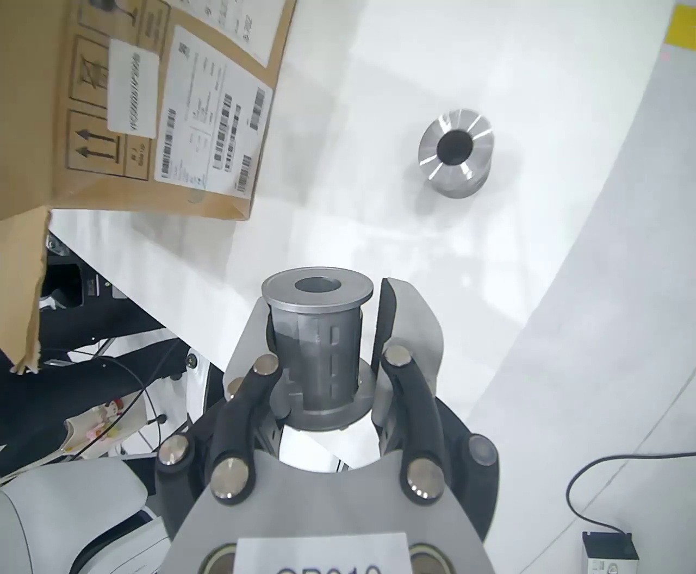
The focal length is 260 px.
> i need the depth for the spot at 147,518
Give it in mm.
432
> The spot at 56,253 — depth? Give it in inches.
40.9
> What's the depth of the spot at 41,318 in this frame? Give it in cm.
75.9
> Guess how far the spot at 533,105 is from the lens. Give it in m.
0.160
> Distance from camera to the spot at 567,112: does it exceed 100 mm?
Yes
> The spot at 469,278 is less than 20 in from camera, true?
Yes
